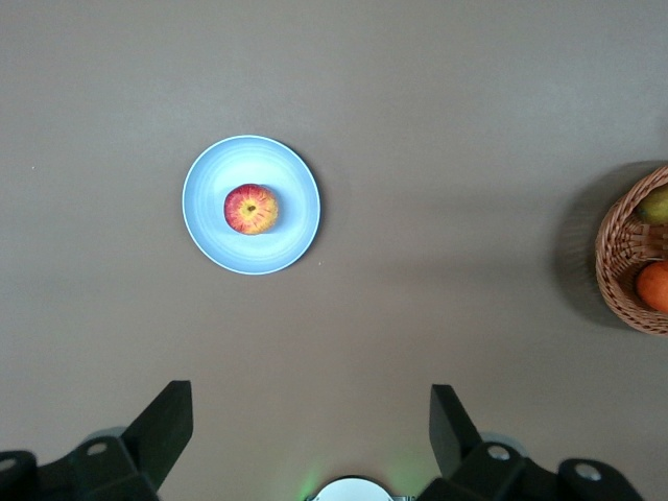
Tell me whether the jaws would still fall short of the apple once pushed 48cm along their axis. Answer yes or no.
=> no
What is the two-direction offset between the gripper axis and the apple, in cm?
=> left 10.2cm, then up 9.6cm
